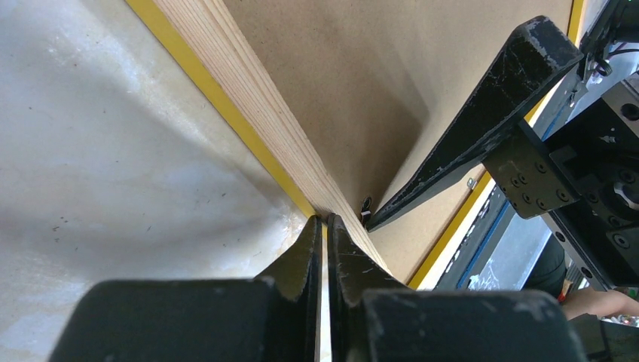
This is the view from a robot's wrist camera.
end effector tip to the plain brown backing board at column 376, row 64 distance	7.7 centimetres
